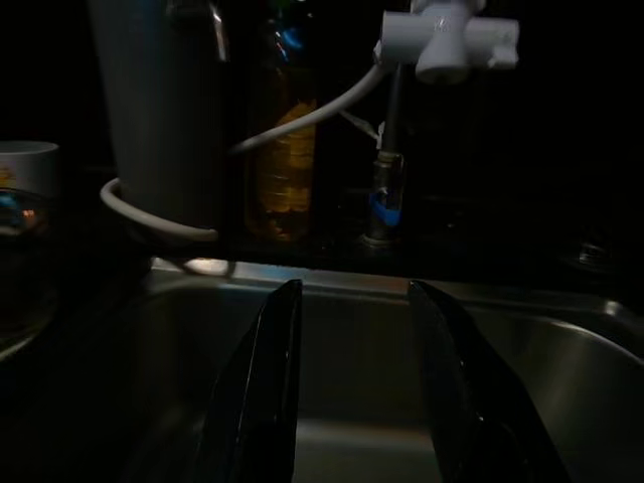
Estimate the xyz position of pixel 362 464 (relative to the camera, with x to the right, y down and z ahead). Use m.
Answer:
(0.044, 0.253, 0.450)

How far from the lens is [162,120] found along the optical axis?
0.392 meters

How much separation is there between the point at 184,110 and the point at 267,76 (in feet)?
0.311

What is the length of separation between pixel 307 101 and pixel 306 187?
0.309 feet

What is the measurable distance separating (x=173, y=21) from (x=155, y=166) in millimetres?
133

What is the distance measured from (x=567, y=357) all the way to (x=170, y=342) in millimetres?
397

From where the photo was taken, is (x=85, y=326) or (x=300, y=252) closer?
(x=85, y=326)

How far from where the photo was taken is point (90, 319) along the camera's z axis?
1.141 feet

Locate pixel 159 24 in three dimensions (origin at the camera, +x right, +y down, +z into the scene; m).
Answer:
(-0.141, -0.180, 0.357)

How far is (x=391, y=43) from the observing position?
0.839 ft

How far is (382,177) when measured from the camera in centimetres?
43.9

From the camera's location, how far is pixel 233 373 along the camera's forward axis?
73 mm

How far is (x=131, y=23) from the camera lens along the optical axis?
1.184ft

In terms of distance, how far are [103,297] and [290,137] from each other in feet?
0.787

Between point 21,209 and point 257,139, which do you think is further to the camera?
point 257,139

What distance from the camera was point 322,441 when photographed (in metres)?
0.467

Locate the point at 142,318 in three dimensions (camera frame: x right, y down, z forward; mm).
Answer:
(-175, 83, 400)

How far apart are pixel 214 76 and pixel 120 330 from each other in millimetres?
255

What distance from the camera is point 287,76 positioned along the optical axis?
1.402 feet

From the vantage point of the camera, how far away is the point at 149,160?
1.340ft
